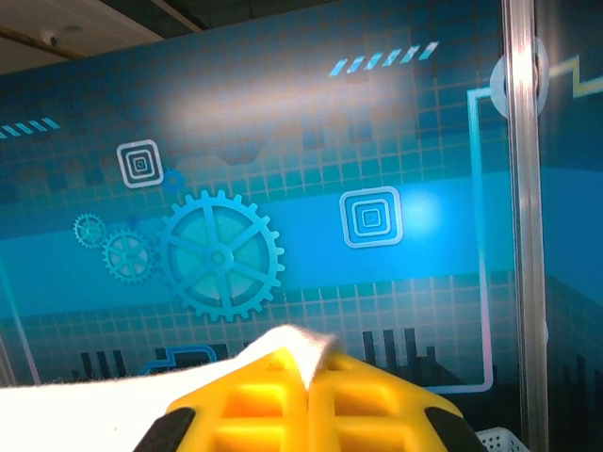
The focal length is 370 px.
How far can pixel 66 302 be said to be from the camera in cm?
84.9

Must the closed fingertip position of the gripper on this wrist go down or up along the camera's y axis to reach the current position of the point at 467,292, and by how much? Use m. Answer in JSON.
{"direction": "down", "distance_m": 0.088}

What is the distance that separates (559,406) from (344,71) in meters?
0.727

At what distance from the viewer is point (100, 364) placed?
872 mm

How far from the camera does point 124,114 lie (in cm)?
73.8

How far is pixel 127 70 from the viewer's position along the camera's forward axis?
0.717m

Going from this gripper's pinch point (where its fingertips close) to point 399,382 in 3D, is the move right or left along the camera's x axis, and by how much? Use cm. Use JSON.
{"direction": "right", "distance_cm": 1.7}

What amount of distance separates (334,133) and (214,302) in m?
0.439

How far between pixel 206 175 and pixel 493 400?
0.751m

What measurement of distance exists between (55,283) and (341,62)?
791 millimetres

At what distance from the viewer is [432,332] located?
748mm

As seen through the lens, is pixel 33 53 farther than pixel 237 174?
Yes

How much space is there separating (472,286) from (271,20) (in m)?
0.628

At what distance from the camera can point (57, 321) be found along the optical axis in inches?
33.93

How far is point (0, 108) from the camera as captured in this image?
0.765 metres

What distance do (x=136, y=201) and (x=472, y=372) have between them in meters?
0.785

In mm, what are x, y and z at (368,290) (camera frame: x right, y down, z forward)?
(134, 123, 750)

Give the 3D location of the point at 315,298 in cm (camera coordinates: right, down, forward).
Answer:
(2.6, 14.2, 77.0)

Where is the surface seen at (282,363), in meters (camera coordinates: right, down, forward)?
(-0.005, 0.030, 0.082)

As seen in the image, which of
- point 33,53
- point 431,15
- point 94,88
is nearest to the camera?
point 431,15

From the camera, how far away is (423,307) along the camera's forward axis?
74.1 cm

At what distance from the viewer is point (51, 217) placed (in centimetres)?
80.9

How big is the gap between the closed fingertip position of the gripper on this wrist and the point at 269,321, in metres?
0.725

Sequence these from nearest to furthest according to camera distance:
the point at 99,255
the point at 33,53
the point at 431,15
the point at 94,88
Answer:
the point at 431,15, the point at 94,88, the point at 99,255, the point at 33,53

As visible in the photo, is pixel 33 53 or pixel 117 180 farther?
pixel 33 53

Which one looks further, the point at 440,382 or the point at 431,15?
the point at 440,382

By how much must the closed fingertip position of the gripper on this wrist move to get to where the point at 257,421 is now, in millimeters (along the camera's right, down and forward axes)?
(-9, -3, -33)
